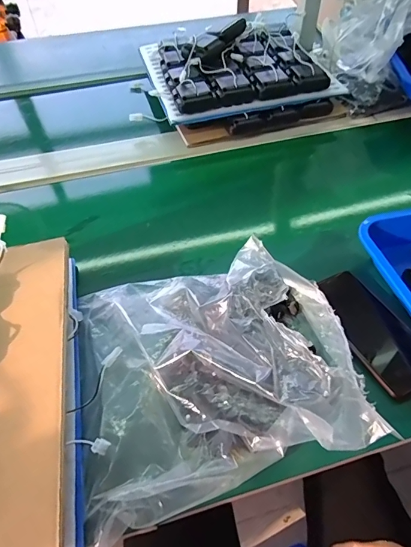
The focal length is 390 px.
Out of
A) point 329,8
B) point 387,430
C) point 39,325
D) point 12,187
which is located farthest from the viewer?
point 329,8

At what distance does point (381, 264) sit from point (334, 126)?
1.348 feet

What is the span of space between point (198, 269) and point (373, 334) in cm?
24.3

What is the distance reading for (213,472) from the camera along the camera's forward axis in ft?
1.143

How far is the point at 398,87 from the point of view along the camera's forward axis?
2.528 ft

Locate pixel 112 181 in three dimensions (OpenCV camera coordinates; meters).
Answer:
(-0.213, -0.212, 0.901)

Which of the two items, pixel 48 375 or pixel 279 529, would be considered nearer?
pixel 48 375

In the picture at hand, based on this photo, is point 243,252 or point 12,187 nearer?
point 243,252

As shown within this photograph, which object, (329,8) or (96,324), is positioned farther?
(329,8)

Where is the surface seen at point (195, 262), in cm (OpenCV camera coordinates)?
(-1.4, -1.6, 54.9)

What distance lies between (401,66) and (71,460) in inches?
33.43

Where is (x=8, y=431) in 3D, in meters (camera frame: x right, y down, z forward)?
(-0.173, 0.139, 0.344)

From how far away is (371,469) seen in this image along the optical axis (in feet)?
1.880

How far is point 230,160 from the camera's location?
83.4cm

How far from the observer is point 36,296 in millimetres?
436

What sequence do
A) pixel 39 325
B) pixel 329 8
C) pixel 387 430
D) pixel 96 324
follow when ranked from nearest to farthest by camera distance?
pixel 387 430
pixel 39 325
pixel 96 324
pixel 329 8

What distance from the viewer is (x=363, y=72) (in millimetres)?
754

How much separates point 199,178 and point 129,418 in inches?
24.42

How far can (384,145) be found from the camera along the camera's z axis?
2.753ft

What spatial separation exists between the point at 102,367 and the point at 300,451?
8.47 inches

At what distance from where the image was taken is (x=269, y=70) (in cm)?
73.5

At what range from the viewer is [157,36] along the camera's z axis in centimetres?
95.4

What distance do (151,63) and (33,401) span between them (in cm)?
75.5
